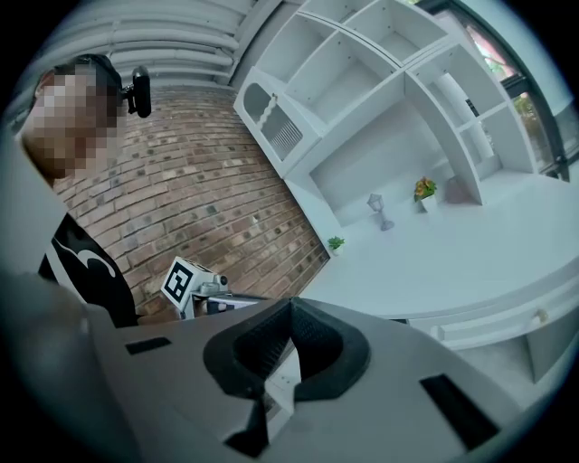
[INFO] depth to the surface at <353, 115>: 41.3cm
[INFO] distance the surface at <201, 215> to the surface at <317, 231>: 56.4cm
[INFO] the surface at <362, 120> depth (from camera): 48.3cm
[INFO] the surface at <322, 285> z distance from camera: 51.4cm
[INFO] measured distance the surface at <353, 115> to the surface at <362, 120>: 12.0cm
